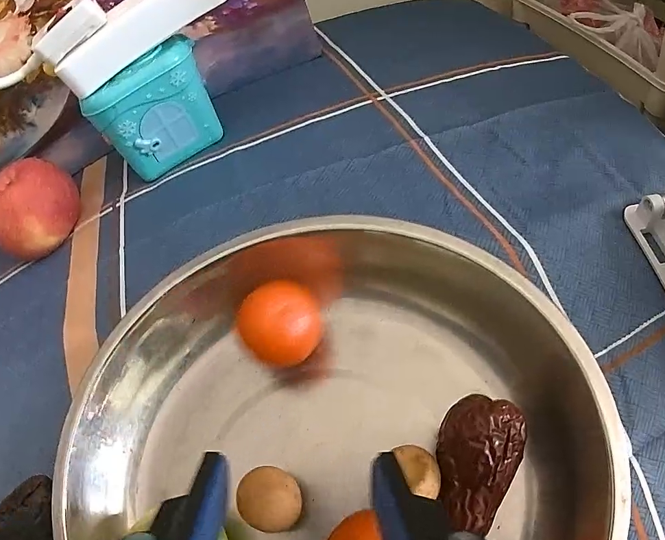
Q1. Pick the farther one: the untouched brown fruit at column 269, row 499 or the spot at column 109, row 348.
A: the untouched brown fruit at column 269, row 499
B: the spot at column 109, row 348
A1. B

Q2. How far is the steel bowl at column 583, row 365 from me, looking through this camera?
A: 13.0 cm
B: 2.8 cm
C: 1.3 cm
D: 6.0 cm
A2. A

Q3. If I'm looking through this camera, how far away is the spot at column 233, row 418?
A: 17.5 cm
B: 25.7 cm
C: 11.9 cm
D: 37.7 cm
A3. A

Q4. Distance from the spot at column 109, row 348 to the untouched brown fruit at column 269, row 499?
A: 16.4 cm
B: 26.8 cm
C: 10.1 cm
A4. C

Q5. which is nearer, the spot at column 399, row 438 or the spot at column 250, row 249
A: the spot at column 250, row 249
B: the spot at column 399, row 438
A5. B

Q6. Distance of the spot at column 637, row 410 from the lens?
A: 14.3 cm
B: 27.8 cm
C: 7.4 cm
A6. A

